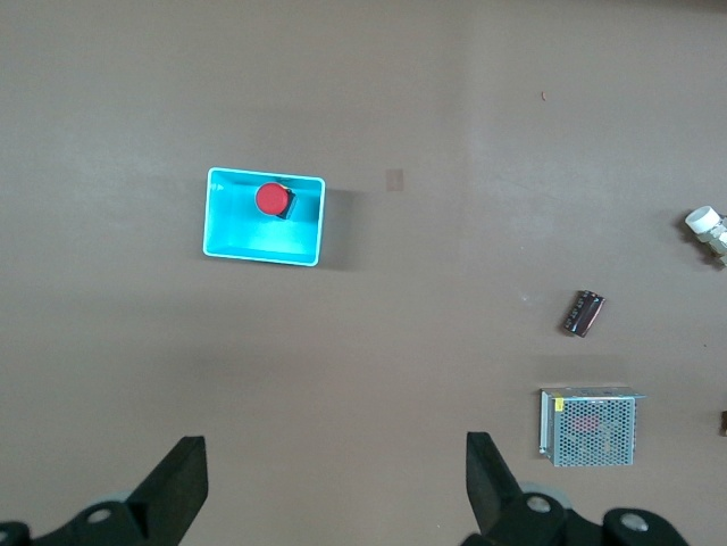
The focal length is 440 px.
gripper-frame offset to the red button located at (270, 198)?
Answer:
Left 10.6 centimetres, up 12.5 centimetres and forward 37.6 centimetres
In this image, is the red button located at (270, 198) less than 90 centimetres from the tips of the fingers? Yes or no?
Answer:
Yes
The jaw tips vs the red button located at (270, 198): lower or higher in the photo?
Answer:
Lower
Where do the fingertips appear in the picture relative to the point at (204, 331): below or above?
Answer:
Below
